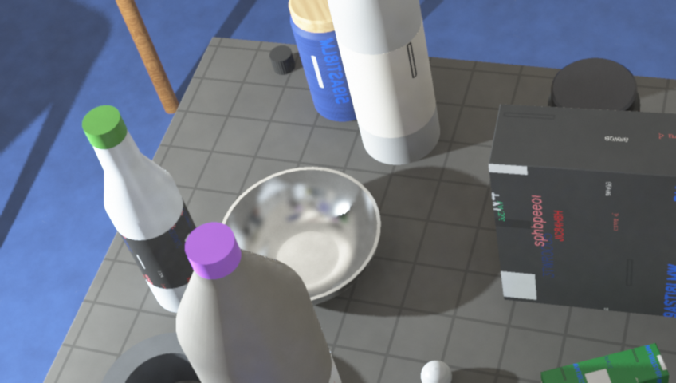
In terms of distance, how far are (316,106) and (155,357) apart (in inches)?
12.54

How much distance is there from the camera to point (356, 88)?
3.277ft

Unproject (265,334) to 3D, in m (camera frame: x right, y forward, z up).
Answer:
(-0.044, 0.680, -0.087)

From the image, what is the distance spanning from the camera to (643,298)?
0.902 meters

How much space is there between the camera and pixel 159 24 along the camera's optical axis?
7.101ft

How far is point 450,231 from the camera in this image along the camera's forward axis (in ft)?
3.306

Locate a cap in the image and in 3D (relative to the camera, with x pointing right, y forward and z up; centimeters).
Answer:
(282, 60), at (-5.7, 115.2, 13.5)

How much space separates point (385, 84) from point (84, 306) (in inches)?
13.57

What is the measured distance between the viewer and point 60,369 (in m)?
0.992

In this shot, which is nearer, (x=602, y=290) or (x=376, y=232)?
(x=602, y=290)

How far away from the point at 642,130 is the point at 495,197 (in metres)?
0.118

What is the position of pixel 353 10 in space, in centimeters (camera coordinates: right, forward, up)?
(1.3, 91.9, 14.9)

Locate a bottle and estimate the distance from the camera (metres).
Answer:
(143, 207), 0.892 metres

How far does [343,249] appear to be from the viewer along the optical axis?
101.2cm

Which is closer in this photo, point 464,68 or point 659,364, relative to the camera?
point 659,364

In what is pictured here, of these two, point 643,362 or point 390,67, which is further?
point 390,67

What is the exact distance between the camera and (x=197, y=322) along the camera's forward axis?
68.2 centimetres

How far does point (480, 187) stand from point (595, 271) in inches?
6.90

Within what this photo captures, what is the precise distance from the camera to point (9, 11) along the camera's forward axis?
2.271 metres
